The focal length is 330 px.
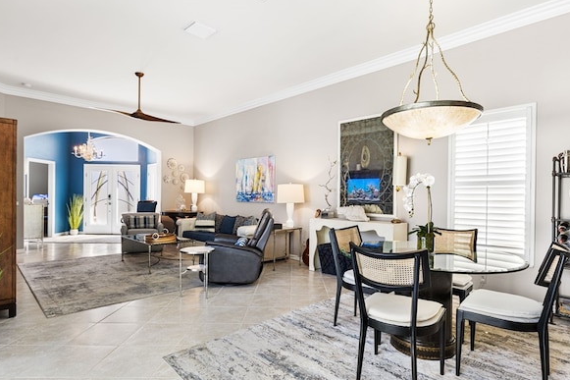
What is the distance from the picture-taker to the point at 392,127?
2820 millimetres

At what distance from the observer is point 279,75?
549cm

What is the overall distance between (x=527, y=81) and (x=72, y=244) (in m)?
9.11

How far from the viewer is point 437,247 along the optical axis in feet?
10.5

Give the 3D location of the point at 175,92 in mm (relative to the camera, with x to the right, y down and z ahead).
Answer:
(-2134, -1887, 6625)

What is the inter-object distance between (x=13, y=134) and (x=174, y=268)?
2889 mm

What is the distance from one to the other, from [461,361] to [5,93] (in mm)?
8263

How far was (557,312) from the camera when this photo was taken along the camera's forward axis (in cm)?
315

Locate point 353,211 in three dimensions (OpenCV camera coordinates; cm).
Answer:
(101, 32, 490)

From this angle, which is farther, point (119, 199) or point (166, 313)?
point (119, 199)

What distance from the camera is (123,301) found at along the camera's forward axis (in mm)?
3747

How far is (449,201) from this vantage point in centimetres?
410

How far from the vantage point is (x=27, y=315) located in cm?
330

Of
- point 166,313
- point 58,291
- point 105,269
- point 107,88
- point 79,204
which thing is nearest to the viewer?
point 166,313

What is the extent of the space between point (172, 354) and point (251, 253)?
6.19 feet

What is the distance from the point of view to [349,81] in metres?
5.26

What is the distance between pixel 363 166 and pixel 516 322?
10.4 ft

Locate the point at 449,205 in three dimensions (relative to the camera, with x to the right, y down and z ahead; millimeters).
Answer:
(2044, 196, 4094)

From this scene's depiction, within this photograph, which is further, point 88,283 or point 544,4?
point 88,283

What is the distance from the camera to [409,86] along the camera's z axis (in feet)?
14.6

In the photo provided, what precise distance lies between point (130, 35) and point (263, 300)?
11.7 feet

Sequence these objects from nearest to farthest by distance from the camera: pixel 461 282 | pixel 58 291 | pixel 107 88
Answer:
pixel 461 282 → pixel 58 291 → pixel 107 88

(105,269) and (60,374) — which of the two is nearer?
(60,374)
